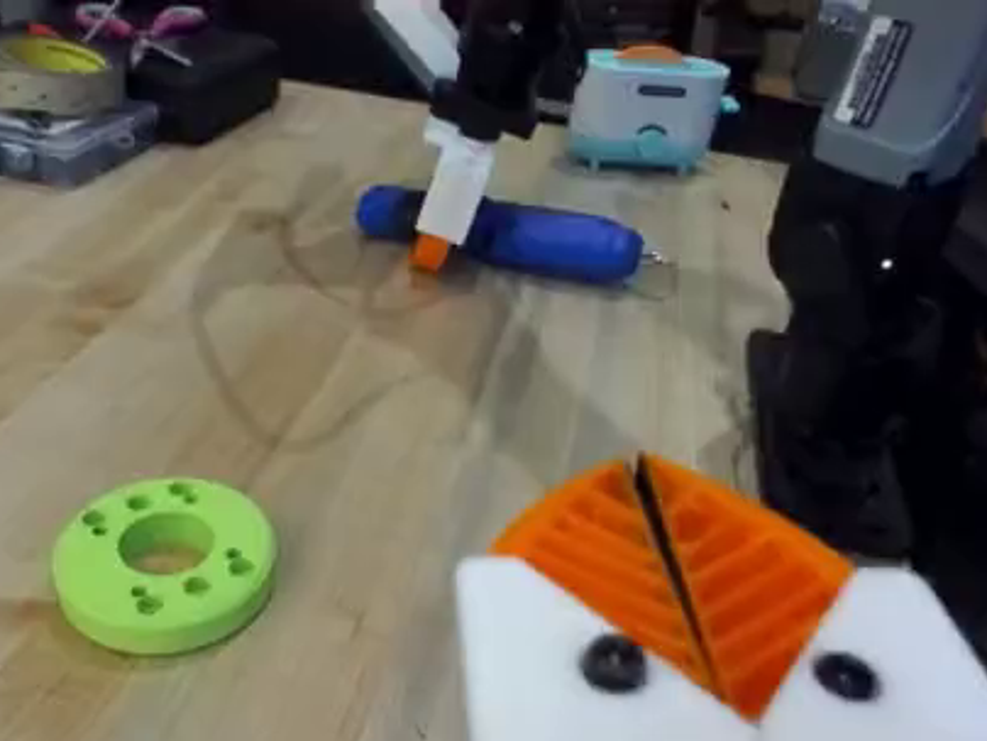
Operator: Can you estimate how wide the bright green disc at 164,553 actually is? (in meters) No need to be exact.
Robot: ~0.08 m
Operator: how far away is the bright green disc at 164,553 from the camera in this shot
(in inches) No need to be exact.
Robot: ~15 in
